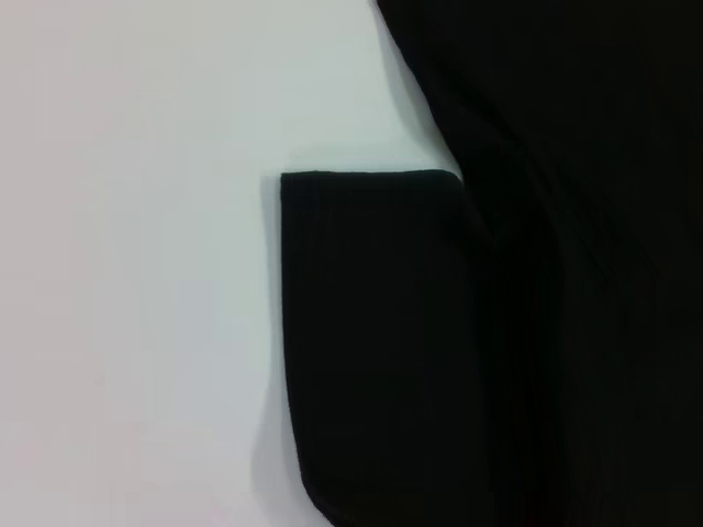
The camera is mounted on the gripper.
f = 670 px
Input: From this vantage point, how far off is point [110, 139]?
Output: 22.1 cm
Input: For this image, is point [509, 118] less than 40 cm away from the camera? Reply YES or NO.
Output: YES
Input: Find the depth of point [566, 496].
Output: 19.9 cm
Input: Based on this photo, what's the distance between point [259, 272] and point [126, 502]?
Output: 7.7 cm
Input: Need depth of point [132, 143] from the camera.
Output: 22.3 cm
Input: What is the depth value of point [54, 339]?
Output: 19.1 cm
Input: Which one's further back, point [126, 502] or point [259, 272]?
Output: Point [259, 272]
